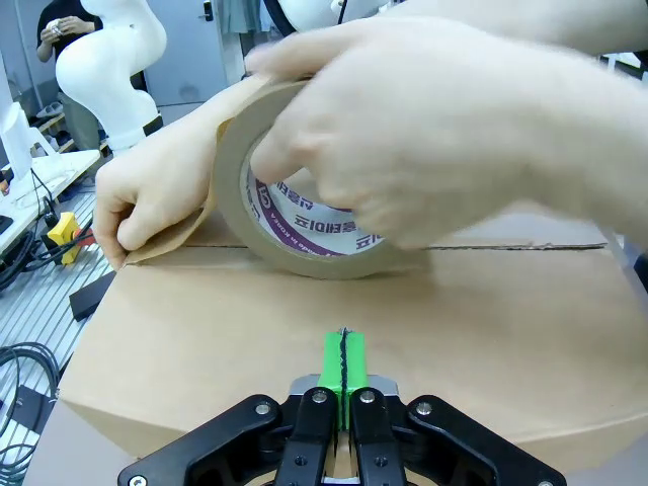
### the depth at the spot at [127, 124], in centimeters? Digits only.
55.8

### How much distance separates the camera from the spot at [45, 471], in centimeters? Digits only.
19.8

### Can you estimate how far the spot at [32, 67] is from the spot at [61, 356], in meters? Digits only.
3.383

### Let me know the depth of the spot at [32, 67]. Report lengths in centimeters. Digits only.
222.2

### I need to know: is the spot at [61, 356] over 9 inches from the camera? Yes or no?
yes

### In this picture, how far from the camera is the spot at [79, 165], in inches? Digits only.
32.5

